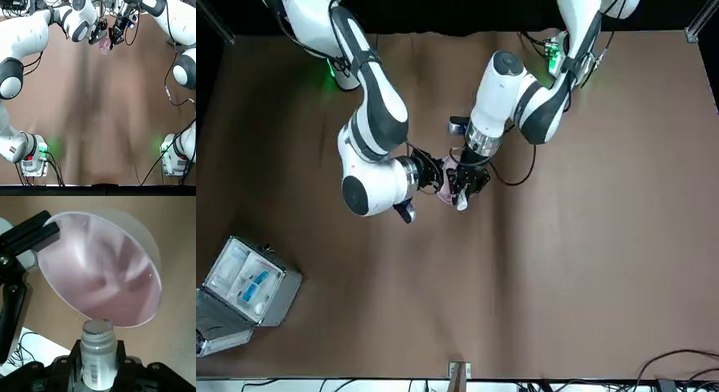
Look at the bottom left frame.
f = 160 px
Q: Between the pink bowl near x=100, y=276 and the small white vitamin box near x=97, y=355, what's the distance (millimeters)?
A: About 116 mm
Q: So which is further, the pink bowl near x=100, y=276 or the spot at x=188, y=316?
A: The spot at x=188, y=316
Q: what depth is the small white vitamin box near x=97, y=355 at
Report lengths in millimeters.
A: About 124 mm
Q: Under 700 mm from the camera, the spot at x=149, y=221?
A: Yes
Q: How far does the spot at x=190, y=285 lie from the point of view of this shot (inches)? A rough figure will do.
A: About 13 in
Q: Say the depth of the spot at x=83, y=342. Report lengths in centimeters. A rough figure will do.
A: About 13 cm
